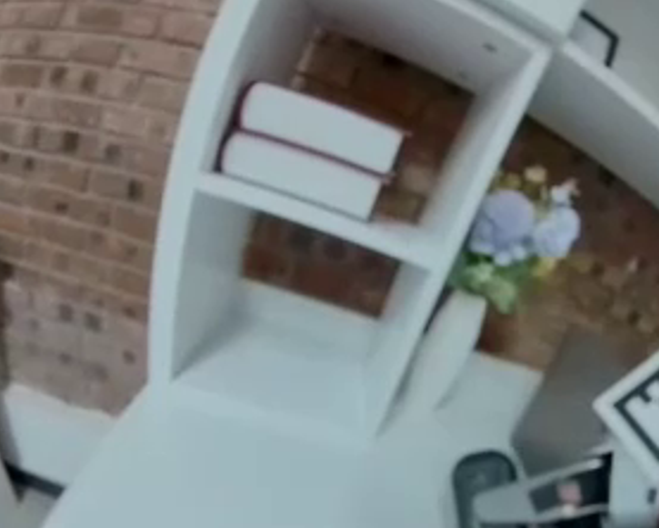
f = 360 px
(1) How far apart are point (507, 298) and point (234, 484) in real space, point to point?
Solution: About 0.426 meters.
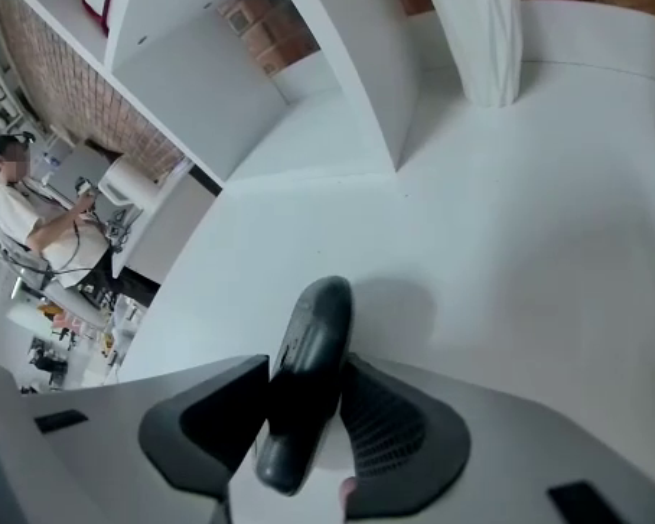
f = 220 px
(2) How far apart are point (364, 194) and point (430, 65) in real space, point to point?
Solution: About 0.245 meters.
